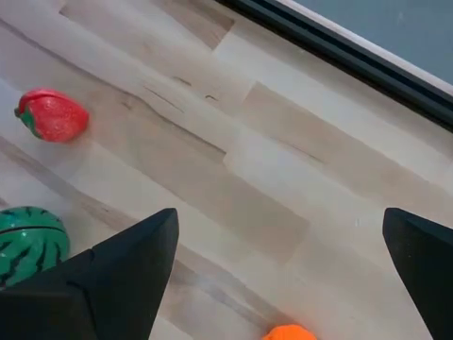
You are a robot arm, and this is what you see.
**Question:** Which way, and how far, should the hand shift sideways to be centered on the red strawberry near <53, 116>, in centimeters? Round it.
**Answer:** 19 cm to the left.

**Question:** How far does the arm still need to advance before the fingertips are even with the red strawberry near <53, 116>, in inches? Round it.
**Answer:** Around 6 in.

